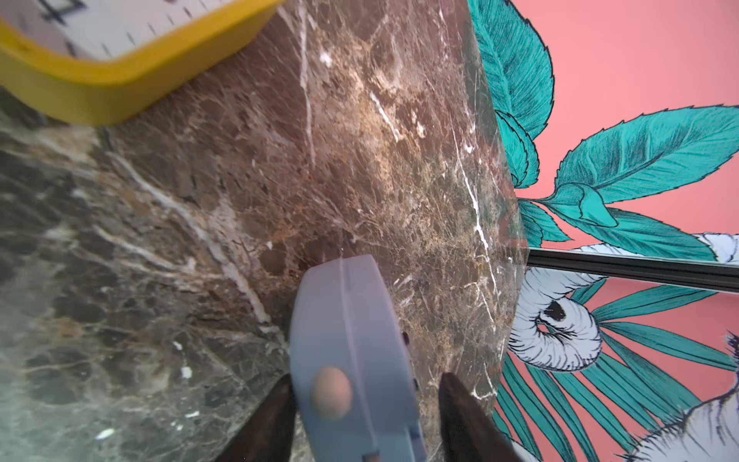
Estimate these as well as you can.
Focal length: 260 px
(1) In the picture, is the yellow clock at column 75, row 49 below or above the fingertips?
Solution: Above
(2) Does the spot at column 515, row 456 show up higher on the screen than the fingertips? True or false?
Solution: False
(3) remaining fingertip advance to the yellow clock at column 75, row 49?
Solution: 0.6 inches
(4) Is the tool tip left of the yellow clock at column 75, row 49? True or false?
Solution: False
